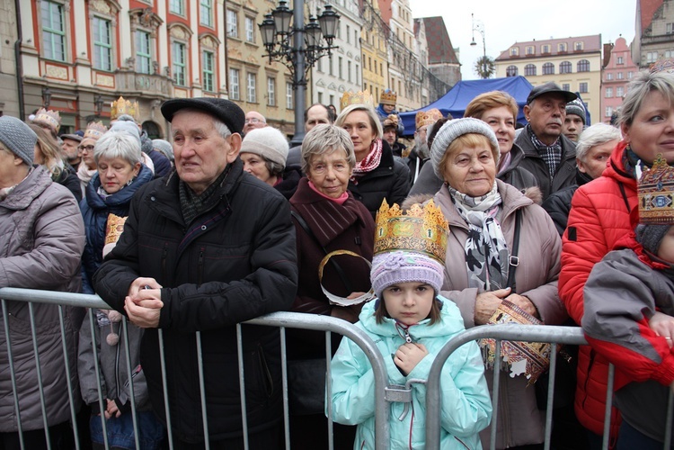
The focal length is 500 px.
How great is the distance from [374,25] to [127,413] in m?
53.8

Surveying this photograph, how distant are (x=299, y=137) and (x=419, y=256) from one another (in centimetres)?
609

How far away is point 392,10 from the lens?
5991 centimetres

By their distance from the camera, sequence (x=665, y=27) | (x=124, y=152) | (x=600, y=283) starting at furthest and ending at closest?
1. (x=665, y=27)
2. (x=124, y=152)
3. (x=600, y=283)

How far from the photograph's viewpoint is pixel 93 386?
263 cm

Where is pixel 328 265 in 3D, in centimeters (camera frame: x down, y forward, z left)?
(21, 254, 4)

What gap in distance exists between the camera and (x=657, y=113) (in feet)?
6.12

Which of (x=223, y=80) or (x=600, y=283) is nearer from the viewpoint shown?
(x=600, y=283)

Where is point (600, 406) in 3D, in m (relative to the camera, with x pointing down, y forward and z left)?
(0.72, 1.97, -1.05)

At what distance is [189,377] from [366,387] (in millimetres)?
822

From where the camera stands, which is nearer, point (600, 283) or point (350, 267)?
point (600, 283)

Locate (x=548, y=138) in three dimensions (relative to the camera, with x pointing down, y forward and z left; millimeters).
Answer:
(-647, 3701, -1579)

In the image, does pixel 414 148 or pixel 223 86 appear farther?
pixel 223 86

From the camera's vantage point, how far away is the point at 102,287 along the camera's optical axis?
7.04 feet

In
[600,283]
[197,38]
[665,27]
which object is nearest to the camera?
[600,283]

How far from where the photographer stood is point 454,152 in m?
2.44

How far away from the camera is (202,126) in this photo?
2.19m

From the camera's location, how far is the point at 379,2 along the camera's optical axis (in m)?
59.8

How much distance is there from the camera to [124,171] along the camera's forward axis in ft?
10.4

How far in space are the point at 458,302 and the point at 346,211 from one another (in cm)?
81

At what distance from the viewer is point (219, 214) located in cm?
217

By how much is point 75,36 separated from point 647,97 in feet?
73.5

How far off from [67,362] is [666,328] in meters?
2.58
